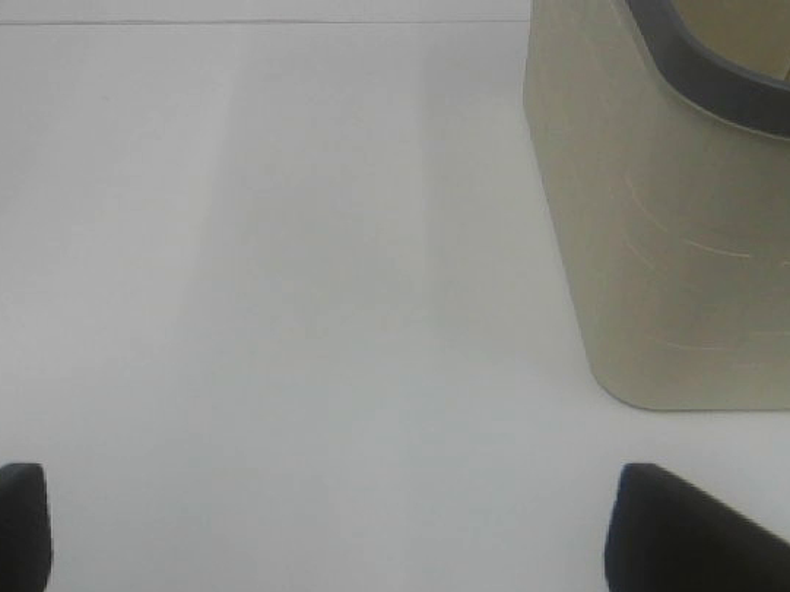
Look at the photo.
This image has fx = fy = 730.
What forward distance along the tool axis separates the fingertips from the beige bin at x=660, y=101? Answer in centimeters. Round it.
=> 19 cm along the approach axis.
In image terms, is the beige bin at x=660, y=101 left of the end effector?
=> nope
